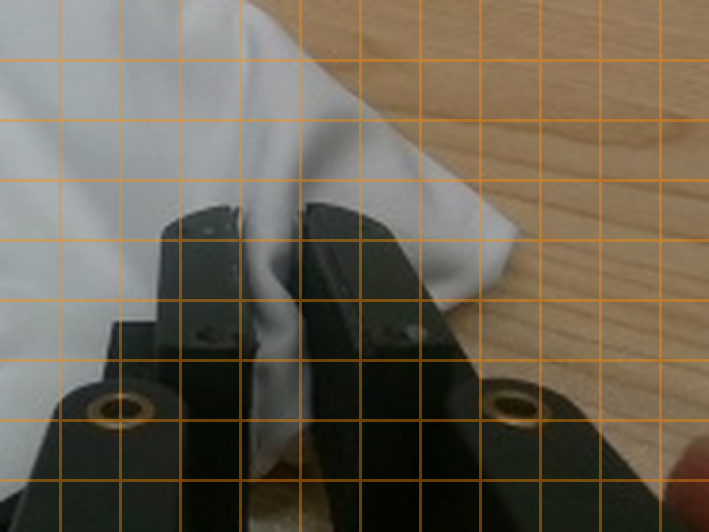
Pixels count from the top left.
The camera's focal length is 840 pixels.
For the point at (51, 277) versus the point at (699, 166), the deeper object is the point at (699, 166).
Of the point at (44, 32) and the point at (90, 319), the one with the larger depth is the point at (44, 32).
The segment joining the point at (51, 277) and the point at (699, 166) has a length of 10 cm.
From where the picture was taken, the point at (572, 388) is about 12 cm away.
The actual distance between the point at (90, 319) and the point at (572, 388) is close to 6 cm.
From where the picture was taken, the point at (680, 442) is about 12 cm away.
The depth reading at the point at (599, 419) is 12 cm.
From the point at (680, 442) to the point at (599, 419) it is 1 cm.
